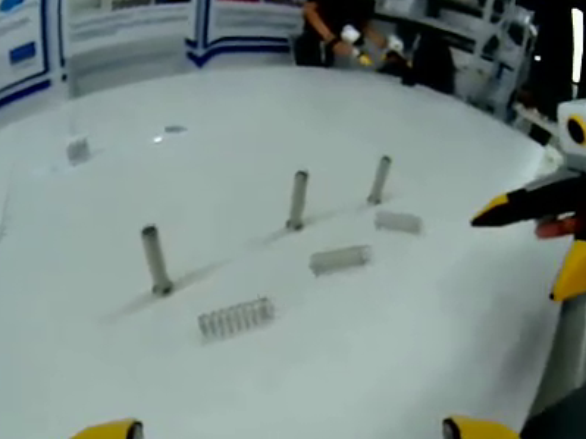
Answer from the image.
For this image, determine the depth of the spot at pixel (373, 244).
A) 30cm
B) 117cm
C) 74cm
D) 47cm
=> A
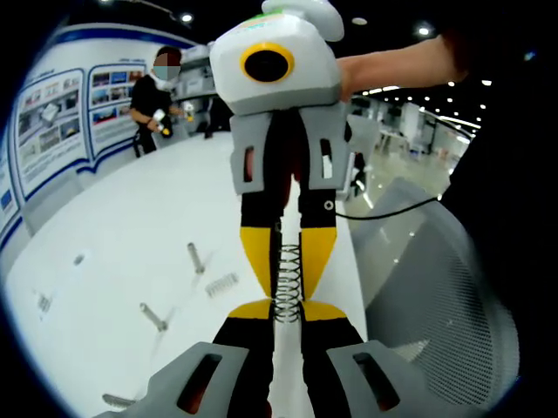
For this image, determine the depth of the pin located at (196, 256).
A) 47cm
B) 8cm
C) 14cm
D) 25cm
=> D
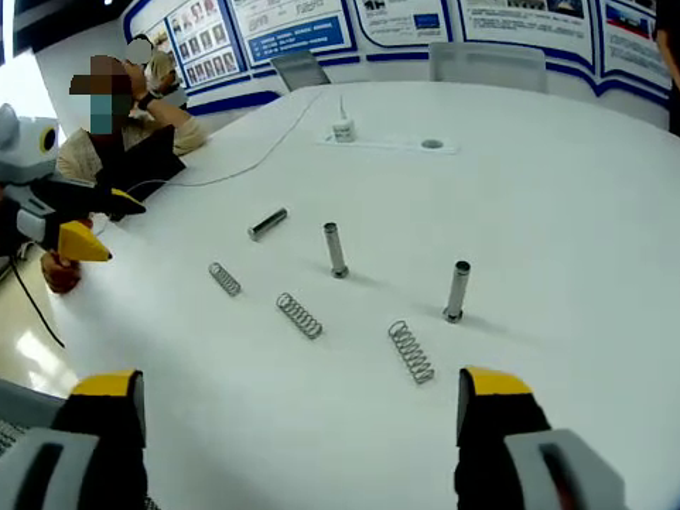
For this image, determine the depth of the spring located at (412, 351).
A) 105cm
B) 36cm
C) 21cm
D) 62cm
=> C
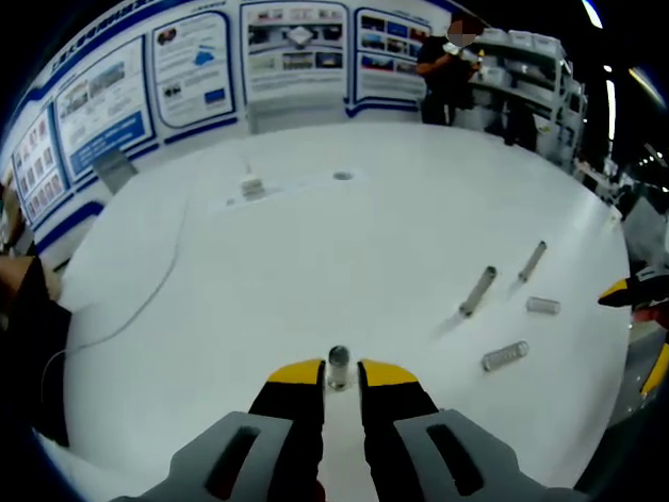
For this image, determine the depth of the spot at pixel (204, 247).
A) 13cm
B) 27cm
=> B
